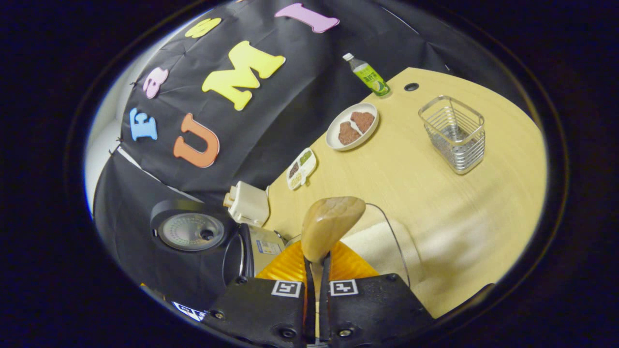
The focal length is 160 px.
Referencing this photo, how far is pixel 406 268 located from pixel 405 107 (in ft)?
1.44

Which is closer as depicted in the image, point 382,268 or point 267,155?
point 382,268

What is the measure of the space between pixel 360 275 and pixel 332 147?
0.44 meters

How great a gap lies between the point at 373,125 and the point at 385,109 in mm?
103

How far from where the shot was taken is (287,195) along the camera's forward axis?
0.60 m

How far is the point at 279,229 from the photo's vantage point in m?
0.53

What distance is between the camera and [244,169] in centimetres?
80.0

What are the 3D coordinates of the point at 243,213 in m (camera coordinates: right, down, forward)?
(-0.270, 0.165, 0.565)

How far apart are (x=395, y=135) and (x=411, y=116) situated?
7.8 cm

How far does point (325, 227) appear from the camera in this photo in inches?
3.28

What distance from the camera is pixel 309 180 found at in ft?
1.77

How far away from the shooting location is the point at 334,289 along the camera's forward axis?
0.06 metres

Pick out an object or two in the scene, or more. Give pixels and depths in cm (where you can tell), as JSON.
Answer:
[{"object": "white box", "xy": [248, 203], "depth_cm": 56.6}, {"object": "small divided dish", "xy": [301, 167], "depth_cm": 60.1}, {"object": "wire chopstick holder", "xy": [451, 133]}, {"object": "wooden spoon", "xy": [331, 224], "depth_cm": 8.2}, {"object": "green bottle", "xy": [367, 75], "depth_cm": 34.7}, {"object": "cooker", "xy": [256, 243], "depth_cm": 27.1}]

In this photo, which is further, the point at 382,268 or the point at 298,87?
the point at 298,87

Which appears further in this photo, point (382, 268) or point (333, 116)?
point (333, 116)

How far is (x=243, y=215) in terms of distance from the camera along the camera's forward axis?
22.47 inches

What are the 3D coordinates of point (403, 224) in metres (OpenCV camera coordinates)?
(0.159, 0.094, 0.221)

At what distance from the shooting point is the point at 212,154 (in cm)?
70.6
